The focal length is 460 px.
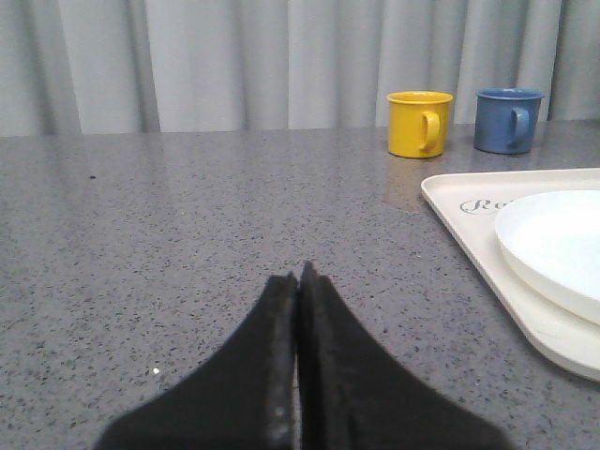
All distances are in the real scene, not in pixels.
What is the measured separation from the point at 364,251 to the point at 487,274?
0.285 feet

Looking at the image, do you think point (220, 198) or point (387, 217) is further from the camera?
point (220, 198)

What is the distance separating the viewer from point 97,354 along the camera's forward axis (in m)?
0.241

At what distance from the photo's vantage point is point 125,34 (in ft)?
2.190

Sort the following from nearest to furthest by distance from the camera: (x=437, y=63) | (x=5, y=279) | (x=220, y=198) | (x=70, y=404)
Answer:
(x=70, y=404), (x=5, y=279), (x=220, y=198), (x=437, y=63)

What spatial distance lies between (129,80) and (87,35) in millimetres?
79

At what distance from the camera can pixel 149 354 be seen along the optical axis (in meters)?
0.239

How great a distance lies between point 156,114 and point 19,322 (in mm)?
503

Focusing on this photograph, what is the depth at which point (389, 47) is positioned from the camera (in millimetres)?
680

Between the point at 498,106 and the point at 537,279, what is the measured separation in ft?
1.095

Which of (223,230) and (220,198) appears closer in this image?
(223,230)

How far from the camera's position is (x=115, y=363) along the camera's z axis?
0.768 ft

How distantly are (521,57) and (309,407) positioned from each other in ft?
2.437

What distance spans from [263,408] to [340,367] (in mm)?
17

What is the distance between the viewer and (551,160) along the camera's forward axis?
528 millimetres

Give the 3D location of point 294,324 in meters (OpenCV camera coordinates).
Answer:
(-0.001, 0.027, 0.104)

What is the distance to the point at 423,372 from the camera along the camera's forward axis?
0.222 metres

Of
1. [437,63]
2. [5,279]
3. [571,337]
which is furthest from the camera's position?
[437,63]

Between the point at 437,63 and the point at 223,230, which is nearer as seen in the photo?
the point at 223,230

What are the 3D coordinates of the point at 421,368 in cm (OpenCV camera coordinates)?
(5.8, 8.0, 22.4)

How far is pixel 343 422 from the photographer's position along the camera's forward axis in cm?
6.4

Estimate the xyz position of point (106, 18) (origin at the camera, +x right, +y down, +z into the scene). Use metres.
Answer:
(-0.273, -0.261, 0.651)

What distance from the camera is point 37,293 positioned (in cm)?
29.7
